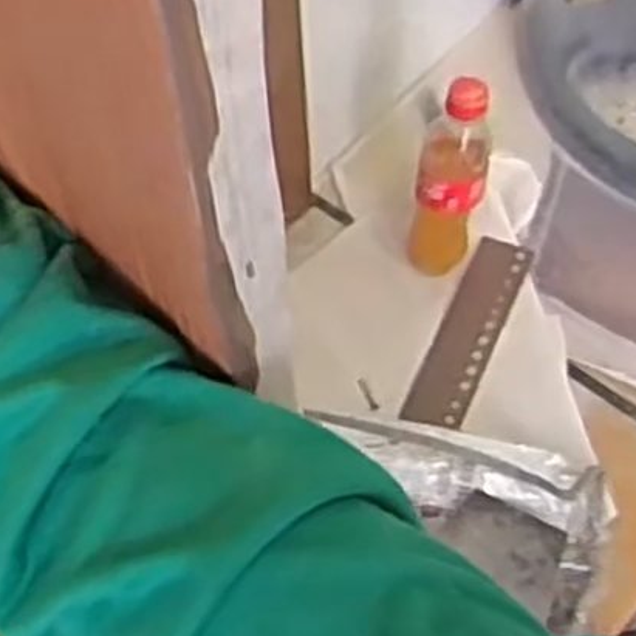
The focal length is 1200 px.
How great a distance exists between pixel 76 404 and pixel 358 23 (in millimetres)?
750

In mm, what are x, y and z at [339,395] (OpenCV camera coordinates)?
(17, 60, 933)

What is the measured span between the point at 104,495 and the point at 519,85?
875mm

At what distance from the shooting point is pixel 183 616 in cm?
26.1

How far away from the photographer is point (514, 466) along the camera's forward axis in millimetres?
849

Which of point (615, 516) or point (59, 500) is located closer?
point (59, 500)

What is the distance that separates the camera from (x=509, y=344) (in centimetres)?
93.2

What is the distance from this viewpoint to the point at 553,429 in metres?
0.891

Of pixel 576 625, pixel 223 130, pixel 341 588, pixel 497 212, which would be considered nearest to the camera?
pixel 223 130

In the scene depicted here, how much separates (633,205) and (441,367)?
0.234 metres

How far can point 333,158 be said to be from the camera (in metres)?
1.048

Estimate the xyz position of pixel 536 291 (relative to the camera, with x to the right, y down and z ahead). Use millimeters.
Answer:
(173, -21, 951)

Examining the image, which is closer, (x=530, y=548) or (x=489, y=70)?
(x=530, y=548)

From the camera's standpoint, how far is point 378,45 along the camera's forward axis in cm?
101.3

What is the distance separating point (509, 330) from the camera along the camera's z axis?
0.938 meters

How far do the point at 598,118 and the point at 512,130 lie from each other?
3.17 inches

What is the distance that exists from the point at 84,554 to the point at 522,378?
67.8 centimetres

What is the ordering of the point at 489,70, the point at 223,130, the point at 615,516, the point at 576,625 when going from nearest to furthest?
the point at 223,130
the point at 576,625
the point at 615,516
the point at 489,70

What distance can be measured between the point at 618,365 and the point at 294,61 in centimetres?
34.0

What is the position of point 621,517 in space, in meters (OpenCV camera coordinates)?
(0.222, 0.146, 0.869)

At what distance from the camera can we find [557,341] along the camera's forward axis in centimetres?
93.5

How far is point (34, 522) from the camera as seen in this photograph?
282 millimetres

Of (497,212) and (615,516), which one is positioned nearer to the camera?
(615,516)
